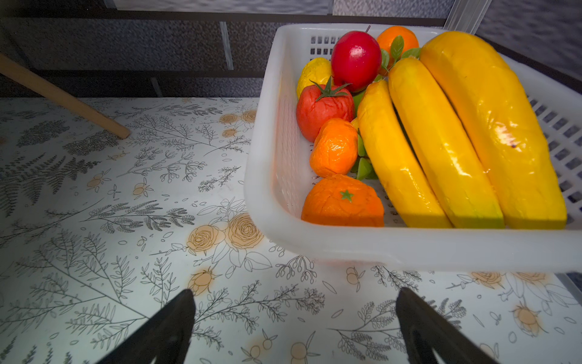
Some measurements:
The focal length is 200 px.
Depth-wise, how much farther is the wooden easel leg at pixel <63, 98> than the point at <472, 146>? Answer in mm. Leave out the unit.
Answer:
78
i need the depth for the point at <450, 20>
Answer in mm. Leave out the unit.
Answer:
364
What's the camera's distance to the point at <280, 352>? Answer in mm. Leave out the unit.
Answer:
142
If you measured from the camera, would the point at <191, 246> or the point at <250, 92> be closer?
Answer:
point at <191, 246>
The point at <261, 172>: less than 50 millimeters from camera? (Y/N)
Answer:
N.
